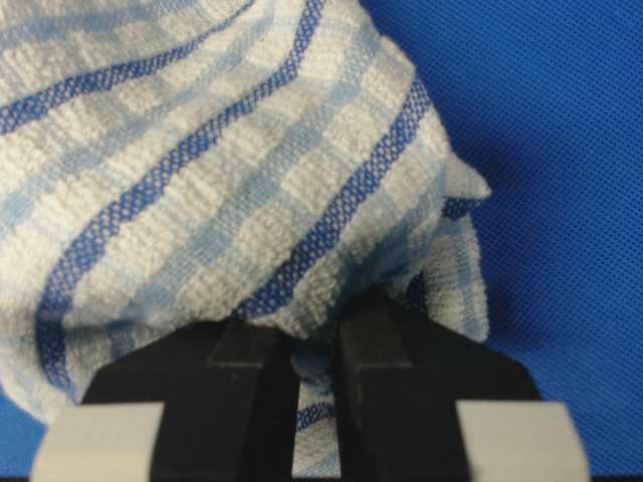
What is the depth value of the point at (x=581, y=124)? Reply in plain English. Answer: About 13.7 centimeters from the camera.
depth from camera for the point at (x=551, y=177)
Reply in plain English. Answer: It's 13.8 centimeters away.
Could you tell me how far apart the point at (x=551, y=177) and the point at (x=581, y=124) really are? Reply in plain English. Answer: The distance is about 1.3 centimeters.
